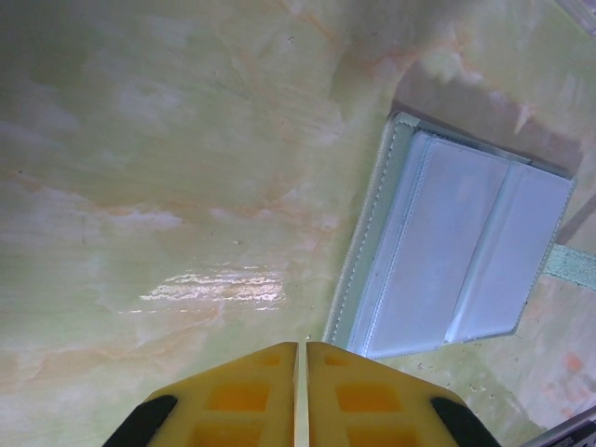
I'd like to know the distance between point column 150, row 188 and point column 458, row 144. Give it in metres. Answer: 0.114 metres
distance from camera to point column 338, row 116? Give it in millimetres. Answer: 122 millimetres
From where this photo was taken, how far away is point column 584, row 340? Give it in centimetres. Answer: 33.0 centimetres
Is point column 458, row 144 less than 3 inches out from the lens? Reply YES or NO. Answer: NO
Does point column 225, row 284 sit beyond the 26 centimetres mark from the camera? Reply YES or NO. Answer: NO
